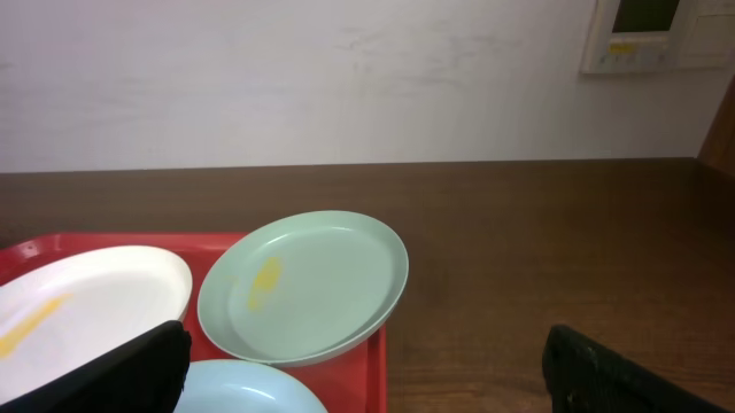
- Along the approach direction, how far must the gripper still advance to reach the green plate at (302, 287)?
a) 2.0 in
b) 17.4 in
c) 4.0 in
d) 8.4 in
- d)
- Approach-axis distance from fingertips to the white plate at (85, 303), please.
a) 17.3 in
b) 3.6 in
c) 7.9 in
- c)
- Where does the green plate at (302, 287) sit laterally compared with the fingertips?
a) left 2.3 in
b) right 2.3 in
- a)
